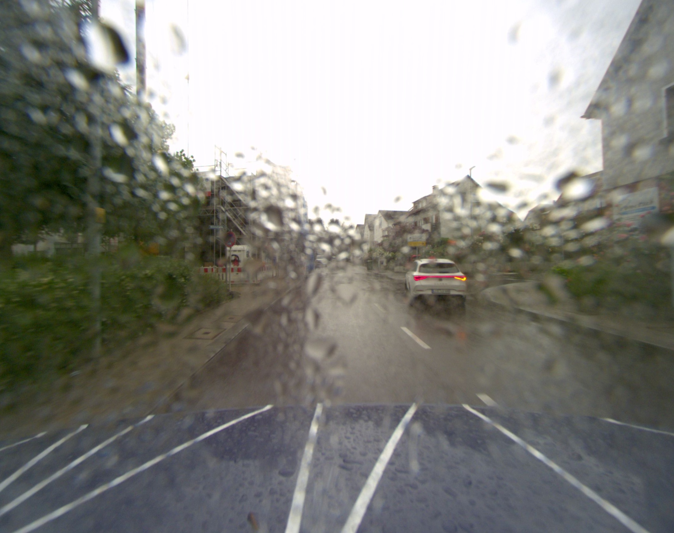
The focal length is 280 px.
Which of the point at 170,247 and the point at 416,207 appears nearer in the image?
the point at 170,247

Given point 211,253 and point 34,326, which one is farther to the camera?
point 211,253

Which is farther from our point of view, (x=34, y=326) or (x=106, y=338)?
(x=106, y=338)

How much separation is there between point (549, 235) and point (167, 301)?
3538cm

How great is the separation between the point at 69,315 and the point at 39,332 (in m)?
0.50

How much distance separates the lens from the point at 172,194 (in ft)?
31.4

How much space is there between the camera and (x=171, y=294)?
5.83 m

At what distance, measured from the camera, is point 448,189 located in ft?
122

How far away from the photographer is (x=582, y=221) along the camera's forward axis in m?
28.2

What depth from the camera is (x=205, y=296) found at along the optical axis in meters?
7.46

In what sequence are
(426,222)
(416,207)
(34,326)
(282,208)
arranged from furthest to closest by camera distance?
(416,207), (426,222), (282,208), (34,326)

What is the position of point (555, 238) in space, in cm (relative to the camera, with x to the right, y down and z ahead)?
(2049, -263, 2792)

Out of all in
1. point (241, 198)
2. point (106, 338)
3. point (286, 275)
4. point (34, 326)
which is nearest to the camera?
point (34, 326)

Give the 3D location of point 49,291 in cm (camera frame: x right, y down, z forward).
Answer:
(-353, 31, 327)

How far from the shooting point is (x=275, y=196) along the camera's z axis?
1947 centimetres

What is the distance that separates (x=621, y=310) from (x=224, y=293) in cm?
1026

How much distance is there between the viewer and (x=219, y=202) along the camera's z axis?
20.0 meters

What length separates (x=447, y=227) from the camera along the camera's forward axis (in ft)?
115

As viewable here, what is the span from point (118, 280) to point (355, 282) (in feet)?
47.7

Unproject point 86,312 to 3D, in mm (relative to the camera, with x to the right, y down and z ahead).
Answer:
(-3386, 621, 3630)

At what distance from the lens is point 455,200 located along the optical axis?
3525 centimetres

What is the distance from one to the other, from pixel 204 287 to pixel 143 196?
288 cm

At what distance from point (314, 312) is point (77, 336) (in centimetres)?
557
